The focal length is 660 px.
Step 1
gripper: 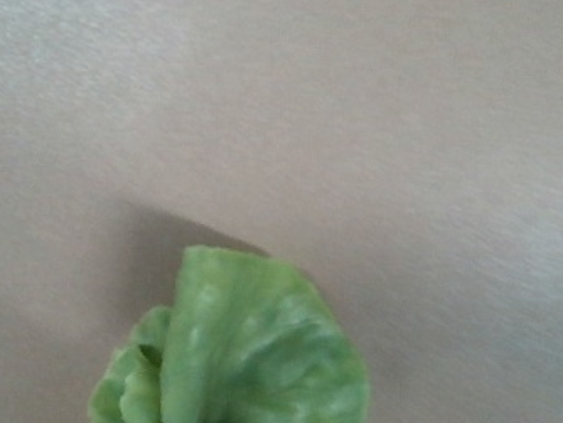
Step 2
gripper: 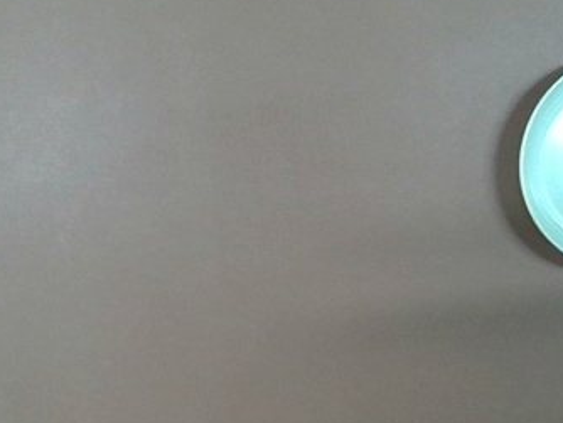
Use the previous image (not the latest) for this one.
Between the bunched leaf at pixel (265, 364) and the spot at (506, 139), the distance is 7.7 cm.
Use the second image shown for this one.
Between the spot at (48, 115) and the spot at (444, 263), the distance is 40.1 cm.
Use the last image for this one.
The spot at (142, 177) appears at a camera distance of 61.3 cm.
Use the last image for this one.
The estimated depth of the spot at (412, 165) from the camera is 62.9 cm.
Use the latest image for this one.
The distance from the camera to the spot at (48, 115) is 60.3 cm.
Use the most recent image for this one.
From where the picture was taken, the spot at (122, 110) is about 60.8 cm away.
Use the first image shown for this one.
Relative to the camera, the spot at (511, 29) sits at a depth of 15.6 cm.
